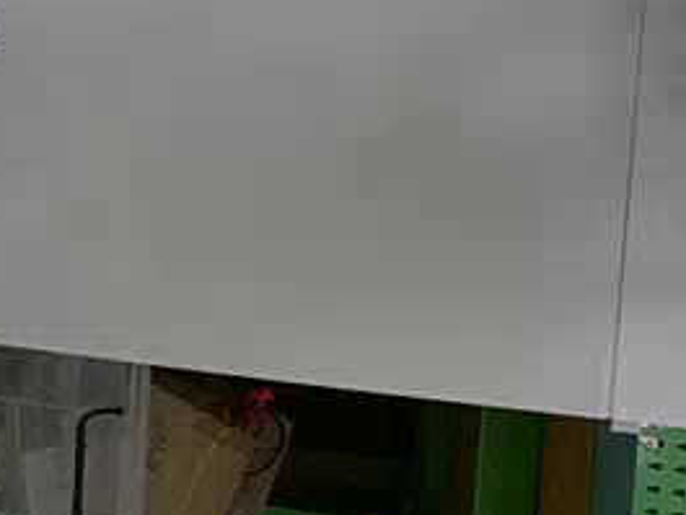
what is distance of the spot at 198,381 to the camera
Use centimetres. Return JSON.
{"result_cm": 85.0}
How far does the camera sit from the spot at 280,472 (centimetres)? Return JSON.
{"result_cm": 139.6}
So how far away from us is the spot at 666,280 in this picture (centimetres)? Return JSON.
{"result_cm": 45.2}
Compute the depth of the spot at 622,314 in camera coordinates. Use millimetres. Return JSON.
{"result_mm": 453}
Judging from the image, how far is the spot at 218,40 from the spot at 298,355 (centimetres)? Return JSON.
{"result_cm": 28.4}
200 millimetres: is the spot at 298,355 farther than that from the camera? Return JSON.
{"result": true}
